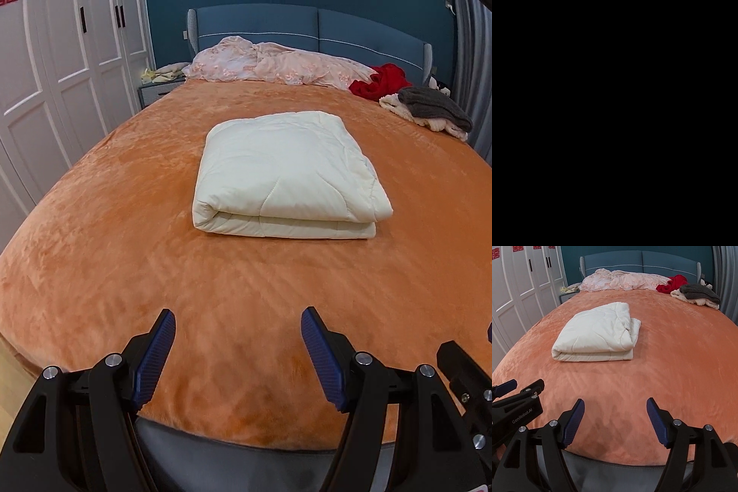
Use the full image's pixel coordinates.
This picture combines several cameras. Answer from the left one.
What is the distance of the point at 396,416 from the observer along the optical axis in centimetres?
16.2

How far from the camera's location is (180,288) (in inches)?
10.46

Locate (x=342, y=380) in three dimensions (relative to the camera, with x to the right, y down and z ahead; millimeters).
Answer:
(33, 45, 65)

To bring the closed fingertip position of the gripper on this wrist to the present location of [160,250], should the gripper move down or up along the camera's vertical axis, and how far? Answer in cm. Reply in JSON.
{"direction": "up", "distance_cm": 3.3}

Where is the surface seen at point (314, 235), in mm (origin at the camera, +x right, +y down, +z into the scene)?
(91, -15, 302)

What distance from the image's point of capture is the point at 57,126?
0.842 meters

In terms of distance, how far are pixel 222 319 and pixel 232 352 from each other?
0.122 feet

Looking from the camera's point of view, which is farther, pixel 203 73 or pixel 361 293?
pixel 203 73

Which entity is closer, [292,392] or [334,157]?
[292,392]

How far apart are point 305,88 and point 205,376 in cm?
126.6

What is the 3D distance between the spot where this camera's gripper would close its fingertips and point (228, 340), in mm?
112

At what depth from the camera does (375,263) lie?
283 mm

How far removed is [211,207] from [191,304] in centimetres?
11.5

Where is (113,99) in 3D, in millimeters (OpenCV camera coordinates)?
(-933, -1070, 1243)

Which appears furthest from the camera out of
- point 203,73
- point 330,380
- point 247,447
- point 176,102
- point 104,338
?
point 203,73

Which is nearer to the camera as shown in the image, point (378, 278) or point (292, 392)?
point (292, 392)

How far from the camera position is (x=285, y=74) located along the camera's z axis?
3.429ft

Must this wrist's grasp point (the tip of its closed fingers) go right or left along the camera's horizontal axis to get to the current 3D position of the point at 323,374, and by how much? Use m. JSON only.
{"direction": "right", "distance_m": 0.035}

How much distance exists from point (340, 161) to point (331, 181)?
46mm

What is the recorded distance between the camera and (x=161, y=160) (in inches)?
18.75

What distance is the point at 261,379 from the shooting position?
199 mm

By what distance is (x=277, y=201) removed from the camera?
0.863ft

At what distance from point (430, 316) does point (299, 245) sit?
0.210 meters

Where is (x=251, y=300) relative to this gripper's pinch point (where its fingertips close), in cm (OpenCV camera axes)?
(1.0, 2.1, 12.5)

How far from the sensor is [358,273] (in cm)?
27.4

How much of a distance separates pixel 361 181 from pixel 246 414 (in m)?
0.291

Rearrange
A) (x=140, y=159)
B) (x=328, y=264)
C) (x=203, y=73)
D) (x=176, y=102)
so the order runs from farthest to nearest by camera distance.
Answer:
(x=203, y=73) → (x=176, y=102) → (x=140, y=159) → (x=328, y=264)
